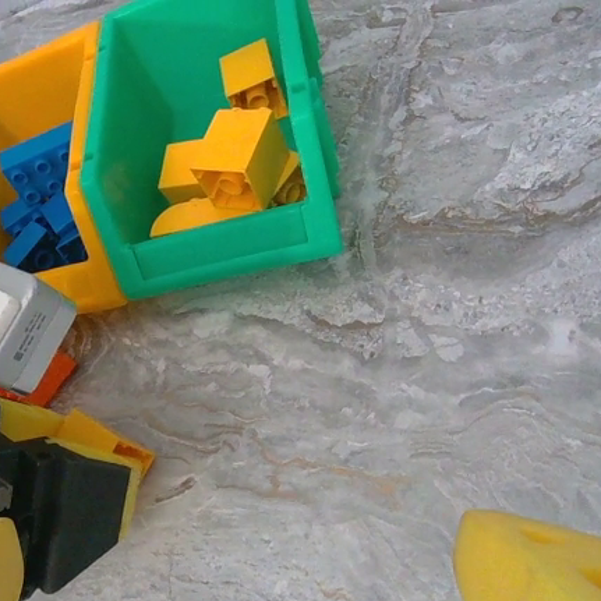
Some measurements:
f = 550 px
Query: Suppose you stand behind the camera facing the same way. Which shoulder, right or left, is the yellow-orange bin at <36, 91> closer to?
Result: Left.
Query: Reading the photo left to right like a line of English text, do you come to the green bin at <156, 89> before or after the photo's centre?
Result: Before.
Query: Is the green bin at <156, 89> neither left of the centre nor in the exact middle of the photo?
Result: No.
